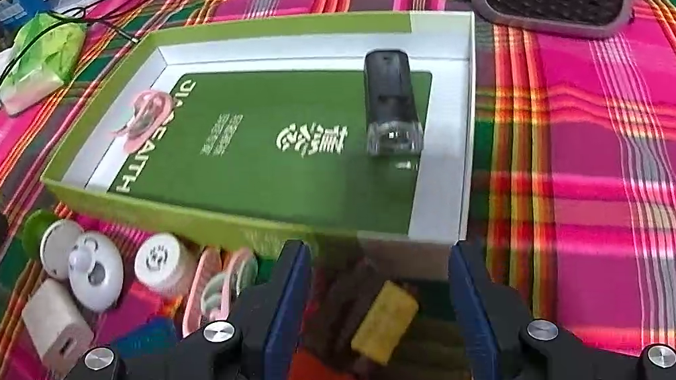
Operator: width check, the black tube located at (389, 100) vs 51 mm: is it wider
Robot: no
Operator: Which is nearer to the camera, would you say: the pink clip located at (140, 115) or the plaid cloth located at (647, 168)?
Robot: plaid cloth
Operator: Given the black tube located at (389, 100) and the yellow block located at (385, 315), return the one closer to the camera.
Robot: yellow block
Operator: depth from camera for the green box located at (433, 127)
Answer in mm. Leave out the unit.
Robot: 215
